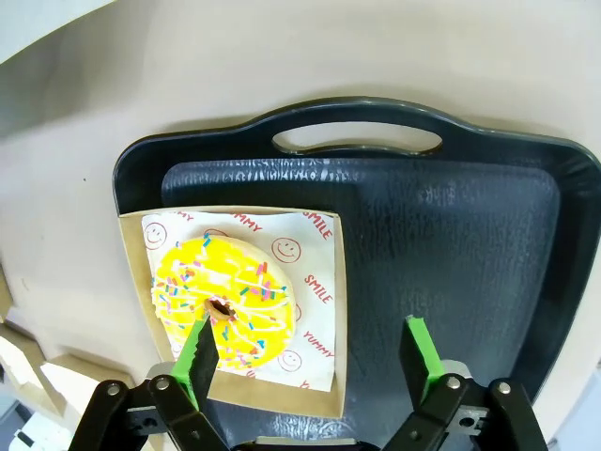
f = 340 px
The spot at (472, 46) lies at roughly 0.145 metres from the camera.
The distance from the spot at (299, 278) to the spot at (472, 46) is 0.161 metres.
The estimated depth of the spot at (299, 278) from the camera is 0.190 metres.
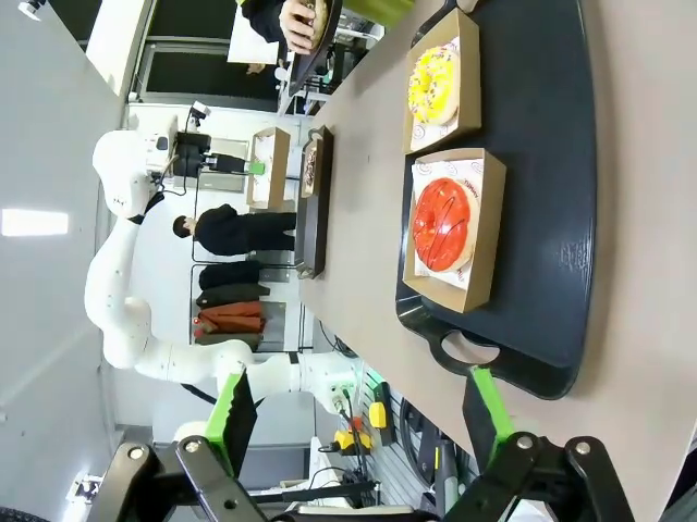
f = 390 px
The spot at (604, 149) lies at roughly 0.228 metres from the camera.
The distance from the spot at (215, 49) to the spot at (255, 275) is 2.842 metres.
The estimated depth of the spot at (548, 236) from the camera is 0.285 metres.
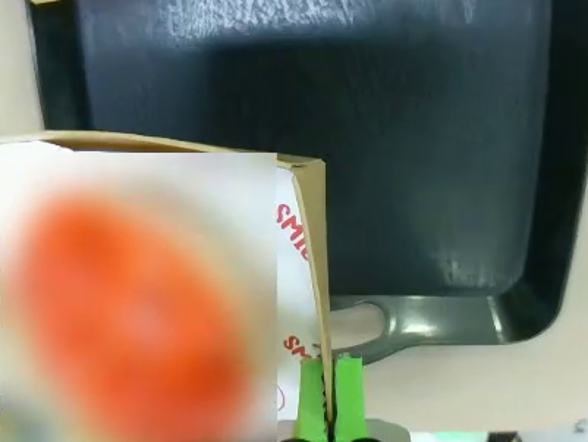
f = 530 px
The spot at (96, 251) lies at roughly 0.129 metres from the camera.
The distance from the spot at (6, 93) to the spot at (101, 122) is 0.076 metres.
The estimated depth of the spot at (384, 298) from the camera is 0.317 metres.
